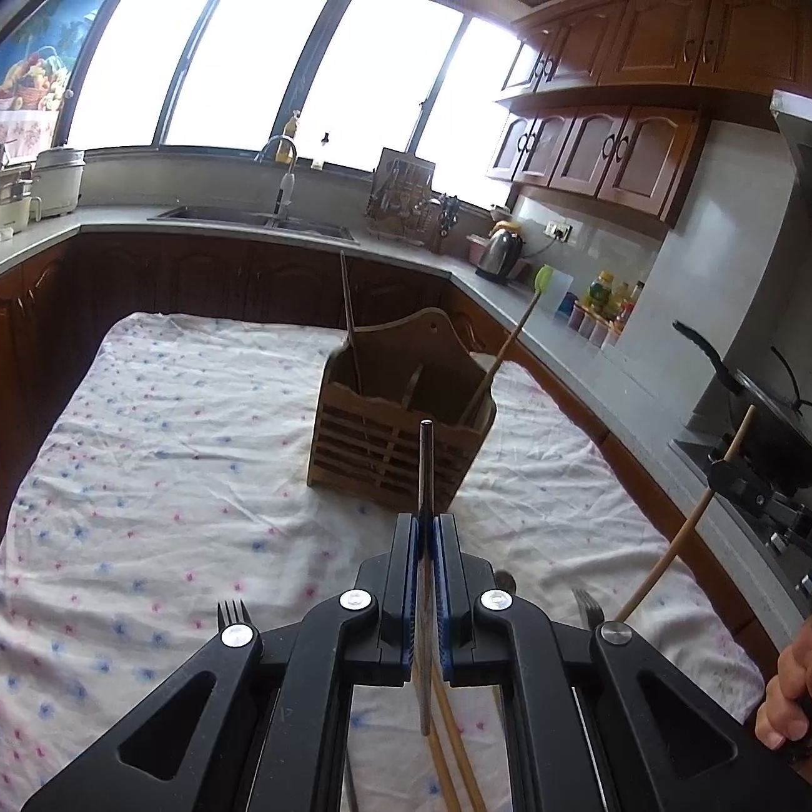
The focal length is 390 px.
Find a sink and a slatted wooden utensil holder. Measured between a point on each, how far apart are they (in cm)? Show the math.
Sink: pixel (258, 216), depth ≈ 133.0 cm
Slatted wooden utensil holder: pixel (399, 431), depth ≈ 32.8 cm
Gap in the image plane ≈ 112.5 cm
Depth gap = 133.0 − 32.8 = 100.2 cm
Total distance = √(gap in the image plane² + depth gap²) = √(112.5² + 100.2²) = 150.7 cm
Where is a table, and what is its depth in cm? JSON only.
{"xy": [171, 450], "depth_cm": 32.9}
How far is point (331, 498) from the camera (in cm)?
36.1
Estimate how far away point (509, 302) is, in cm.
121.4
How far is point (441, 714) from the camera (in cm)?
22.0
